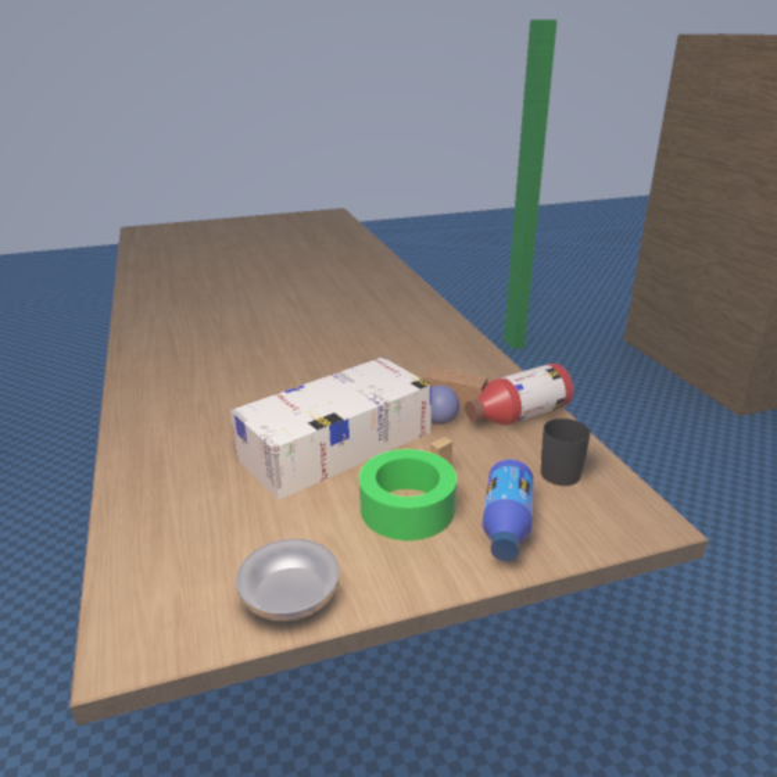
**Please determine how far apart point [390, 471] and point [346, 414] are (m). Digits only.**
0.094

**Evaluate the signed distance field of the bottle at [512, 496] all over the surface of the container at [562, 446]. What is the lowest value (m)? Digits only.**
0.040

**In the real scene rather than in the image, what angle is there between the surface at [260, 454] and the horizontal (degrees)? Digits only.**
90

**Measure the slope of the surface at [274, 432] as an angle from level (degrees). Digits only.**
0

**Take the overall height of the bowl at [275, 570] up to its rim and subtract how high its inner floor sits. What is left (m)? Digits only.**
0.025

